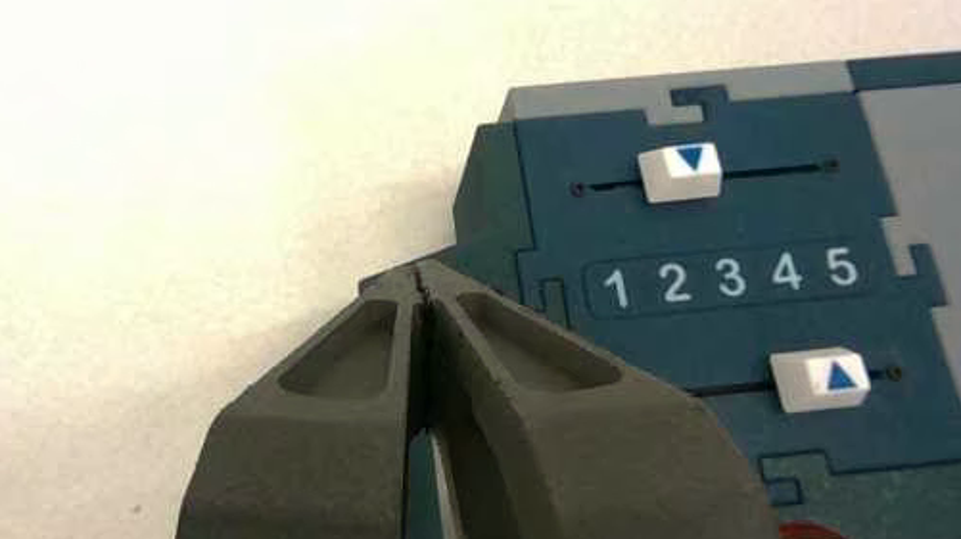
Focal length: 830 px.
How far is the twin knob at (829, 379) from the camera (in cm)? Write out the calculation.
Physical size ≈ 2.1 cm
Endpoints: (776, 385), (867, 375)
Size in pixels = √((867 − 776)² + (385 − 375)²) = 92 px
Distance = focal length × physical size ÷ size in pixels = 830 × 2.1 ÷ 92 = 18.9 cm
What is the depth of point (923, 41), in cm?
34.1
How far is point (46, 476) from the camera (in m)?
0.283
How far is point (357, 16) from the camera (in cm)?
34.7
